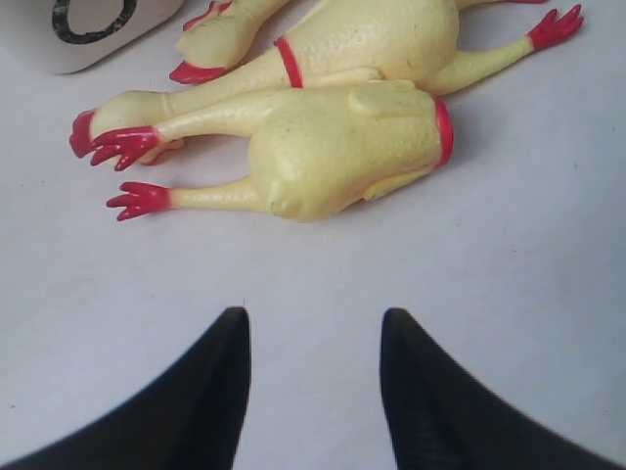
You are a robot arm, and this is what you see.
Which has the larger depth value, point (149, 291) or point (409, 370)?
point (149, 291)
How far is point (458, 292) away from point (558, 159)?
roughly 4.7 in
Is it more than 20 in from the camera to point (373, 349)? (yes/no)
no
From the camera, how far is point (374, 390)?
roughly 11.9 in
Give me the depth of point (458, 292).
roughly 12.5 in
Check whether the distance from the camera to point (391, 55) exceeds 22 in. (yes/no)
no
